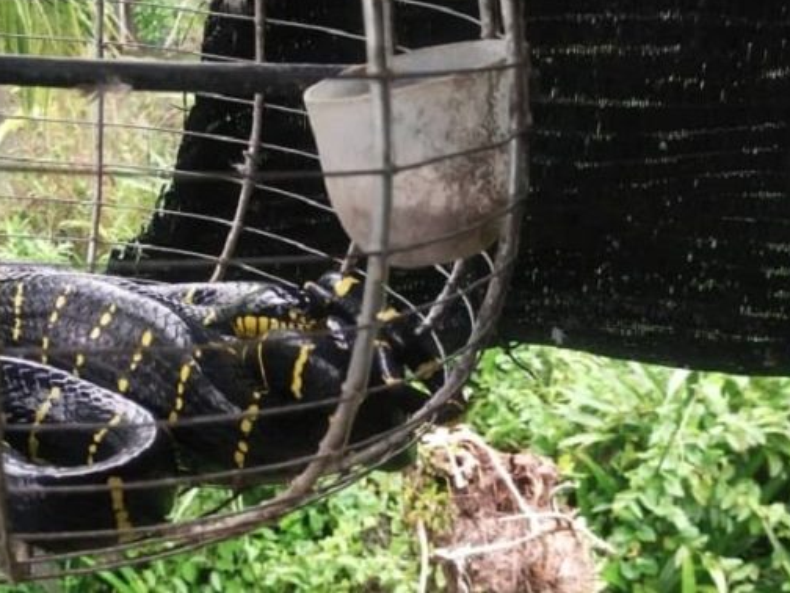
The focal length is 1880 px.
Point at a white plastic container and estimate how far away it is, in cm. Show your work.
Location: (422, 137)
Edge pixels: (394, 264), (452, 44)
Span in pixels = √((452 - 394)² + (264 - 44)²) = 228 px
Actual span ≈ 10.5 cm
Depth = focal length · actual span / span in pixels = 1880 · 10.5 / 228 = 86.6 cm
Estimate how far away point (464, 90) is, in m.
0.858
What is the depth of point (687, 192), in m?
1.179
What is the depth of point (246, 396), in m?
0.971
